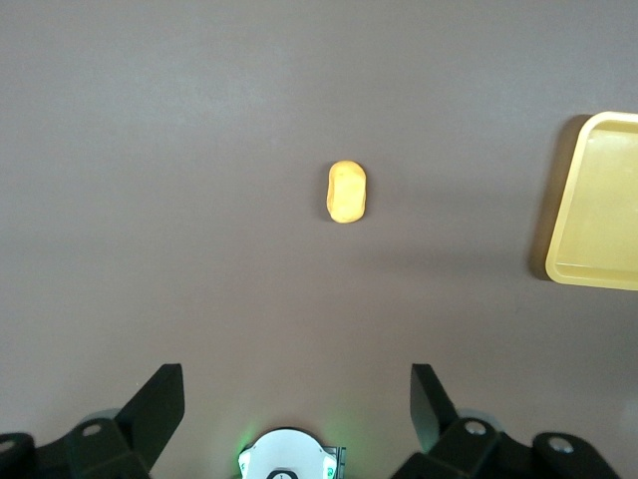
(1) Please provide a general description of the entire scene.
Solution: The photo looks onto a plain grey surface with a small yellow rounded object near the centre and a pale yellow tray partly visible at the right edge. Two black gripper jaws extend into view at the bottom, with a white domed part and a faint green glow between them.
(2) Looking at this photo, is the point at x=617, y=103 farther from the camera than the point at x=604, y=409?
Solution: No.
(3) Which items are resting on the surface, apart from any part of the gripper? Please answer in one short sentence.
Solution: A small yellow rounded object and a pale yellow tray are on the surface.
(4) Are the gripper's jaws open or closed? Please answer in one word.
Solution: Open
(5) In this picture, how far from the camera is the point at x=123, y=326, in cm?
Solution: 69.4 centimeters.
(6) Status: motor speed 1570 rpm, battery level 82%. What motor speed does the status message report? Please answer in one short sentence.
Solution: The reported motor speed is 1570 rpm.
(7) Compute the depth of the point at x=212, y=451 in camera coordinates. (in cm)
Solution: 75.6 centimeters.
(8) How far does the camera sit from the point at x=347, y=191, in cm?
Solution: 56.1 centimeters.
